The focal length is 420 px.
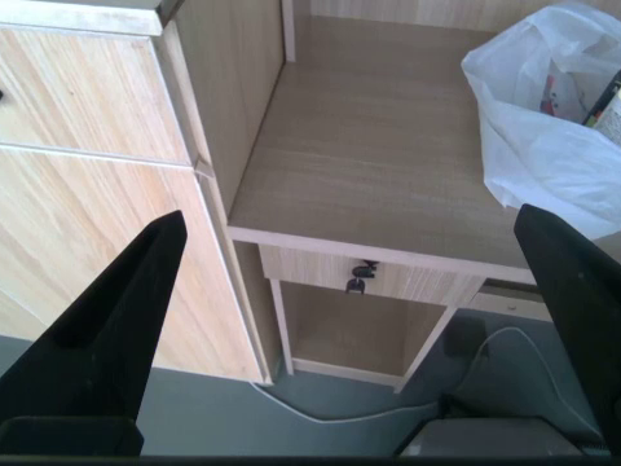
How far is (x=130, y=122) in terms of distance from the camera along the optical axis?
0.361 meters

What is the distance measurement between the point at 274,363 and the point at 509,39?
2.483ft

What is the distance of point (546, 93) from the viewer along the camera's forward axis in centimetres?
60.8

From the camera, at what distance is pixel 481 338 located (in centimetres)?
112.3

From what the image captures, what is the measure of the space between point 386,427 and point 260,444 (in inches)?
11.47

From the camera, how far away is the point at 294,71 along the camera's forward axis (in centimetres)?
65.8

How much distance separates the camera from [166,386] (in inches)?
41.42

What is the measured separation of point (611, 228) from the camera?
44.8cm

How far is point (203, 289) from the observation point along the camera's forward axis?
60.9 cm

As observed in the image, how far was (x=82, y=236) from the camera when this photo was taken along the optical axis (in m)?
0.538

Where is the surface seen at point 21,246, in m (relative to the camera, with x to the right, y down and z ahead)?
(-0.395, 0.019, 0.588)

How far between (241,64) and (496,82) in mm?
344

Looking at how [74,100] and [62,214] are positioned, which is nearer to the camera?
[74,100]

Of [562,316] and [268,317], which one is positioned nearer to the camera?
[562,316]

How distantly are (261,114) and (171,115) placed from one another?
250 mm

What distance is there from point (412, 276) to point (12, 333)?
0.980 meters

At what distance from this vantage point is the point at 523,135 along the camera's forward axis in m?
0.476

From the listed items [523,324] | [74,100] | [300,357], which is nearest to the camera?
[74,100]

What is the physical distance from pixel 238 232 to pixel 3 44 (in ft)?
0.873

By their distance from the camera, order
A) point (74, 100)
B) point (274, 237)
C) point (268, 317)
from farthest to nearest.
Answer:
point (268, 317) → point (274, 237) → point (74, 100)

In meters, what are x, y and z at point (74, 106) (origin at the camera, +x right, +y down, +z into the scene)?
(-0.194, -0.104, 0.357)

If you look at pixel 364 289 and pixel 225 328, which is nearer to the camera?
pixel 364 289

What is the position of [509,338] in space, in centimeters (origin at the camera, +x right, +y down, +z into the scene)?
(51.4, 27.4, 112.3)
